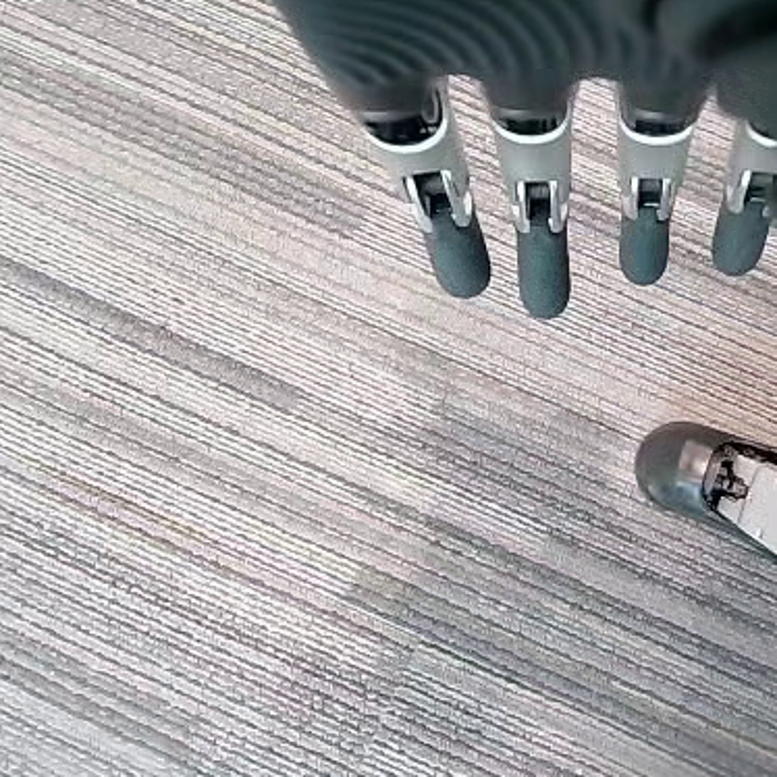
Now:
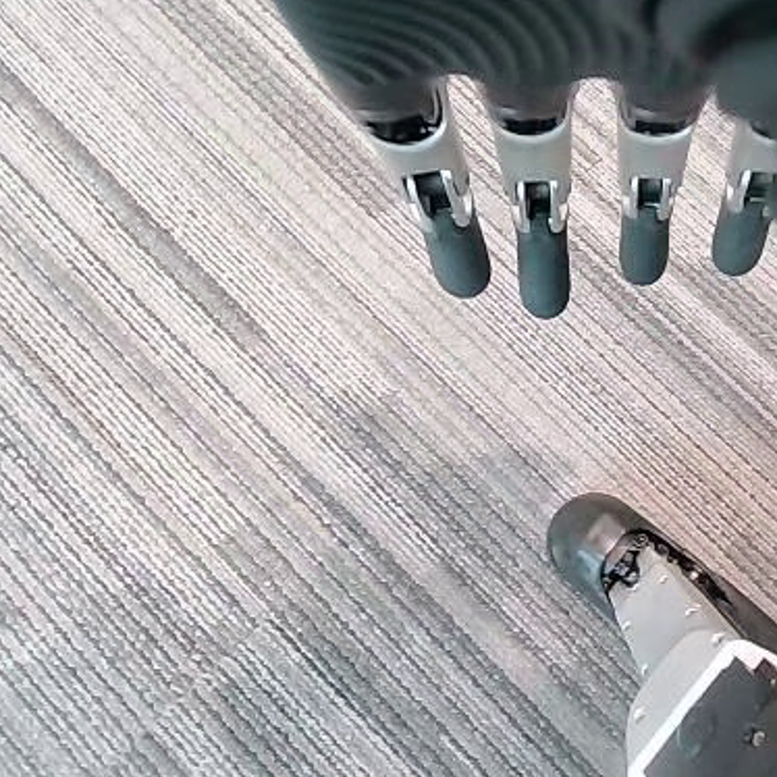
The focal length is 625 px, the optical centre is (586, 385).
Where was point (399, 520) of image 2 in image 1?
[497, 513]
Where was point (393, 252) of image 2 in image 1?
[383, 266]
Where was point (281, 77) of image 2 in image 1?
[198, 129]
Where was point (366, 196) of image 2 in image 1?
[333, 219]
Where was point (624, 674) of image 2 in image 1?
[751, 573]
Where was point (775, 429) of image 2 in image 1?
out of view
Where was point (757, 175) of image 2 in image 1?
on the gripper
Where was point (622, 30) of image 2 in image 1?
on the gripper
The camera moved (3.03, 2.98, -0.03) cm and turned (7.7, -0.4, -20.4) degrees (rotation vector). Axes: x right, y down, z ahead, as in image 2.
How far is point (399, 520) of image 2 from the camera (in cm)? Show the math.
Same point in image 1: (497, 513)
Lens distortion: small
With the camera's turn undone = (497, 513) rotated by (-7.7, 0.4, 20.4) degrees = (443, 561)
Shift in x = 443 - 399 = 44 px
Pixels from centre = 443 - 586 = -143 px
Depth = (focal length * move right - pixels from centre * move ahead) / shift = (625 * 3.03 - (-143) * (-0.03)) / 44 = (1893.75 - 4.29) / 44 = 1889.46 / 44 = 42.9 cm
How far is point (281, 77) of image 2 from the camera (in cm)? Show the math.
Same point in image 1: (198, 129)
Lens distortion: small
With the camera's turn undone = (198, 129) rotated by (-7.7, 0.4, 20.4) degrees = (318, 113)
Shift in x = 318 - 281 = 37 px
Pixels from centre = 318 - 586 = -268 px
Depth = (focal length * move right - pixels from centre * move ahead) / shift = (625 * 3.03 - (-268) * (-0.03)) / 37 = (1893.75 - 8.04) / 37 = 1885.71 / 37 = 51.0 cm
